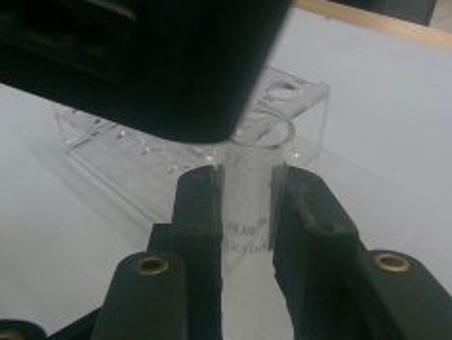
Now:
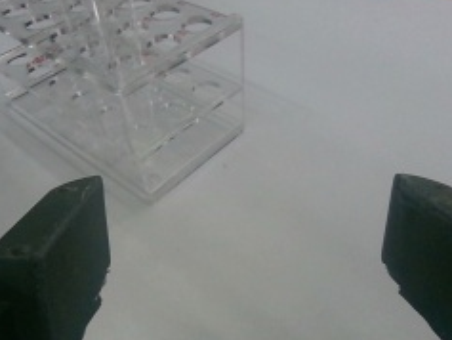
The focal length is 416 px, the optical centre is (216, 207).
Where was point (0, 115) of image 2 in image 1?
[60, 163]
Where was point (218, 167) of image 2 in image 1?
hidden
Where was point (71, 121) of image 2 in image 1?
[133, 174]
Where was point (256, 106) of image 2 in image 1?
[322, 169]
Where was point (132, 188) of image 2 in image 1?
hidden
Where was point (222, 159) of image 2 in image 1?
hidden
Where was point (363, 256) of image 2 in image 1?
out of view
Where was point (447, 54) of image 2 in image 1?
out of view
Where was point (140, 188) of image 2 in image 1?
hidden
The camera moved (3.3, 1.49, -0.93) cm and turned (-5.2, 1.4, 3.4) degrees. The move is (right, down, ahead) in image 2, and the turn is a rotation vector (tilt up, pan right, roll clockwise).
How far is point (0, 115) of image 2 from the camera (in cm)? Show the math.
In image 1: (60, 163)
Lens distortion: small
Without the rotation = (60, 163) rotated by (5.2, -1.4, -3.4) degrees = (43, 134)
Parallax in x = 43 − 0 = 43 px
Pixels from centre = 43 − 216 = -173 px
Depth = (focal length × move right − pixels from centre × move ahead) / parallax = (416 × 3.3 − (-173) × (-0.93)) / 43 = (1372.8 − 160.89) / 43 = 1211.91 / 43 = 28.2 cm
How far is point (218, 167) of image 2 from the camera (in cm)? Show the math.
In image 1: hidden, so can't triangulate
Depth by eye ≈ 24.0 cm
